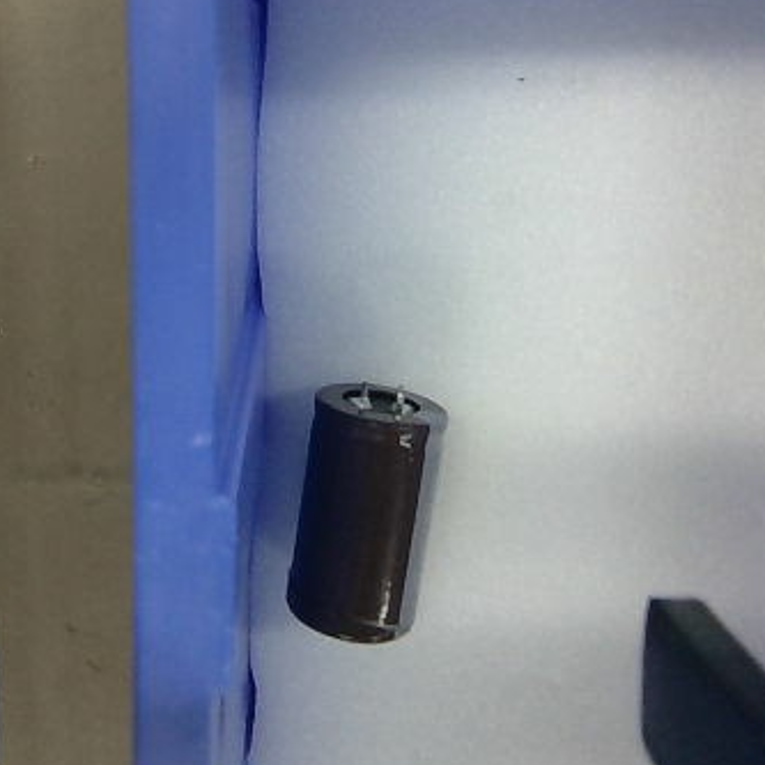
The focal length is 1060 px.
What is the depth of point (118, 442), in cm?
28.7
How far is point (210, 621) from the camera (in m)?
0.146
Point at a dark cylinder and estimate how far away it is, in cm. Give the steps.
Pixel: (375, 435)
Endpoints: (342, 637), (384, 388)
Span in pixels = √((384 − 342)² + (637 − 388)²) = 253 px
True span ≈ 5.5 cm
Distance from the camera = focal length × true span / span in pixels = 1060 × 5.5 / 253 = 23.0 cm
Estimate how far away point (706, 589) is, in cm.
25.5
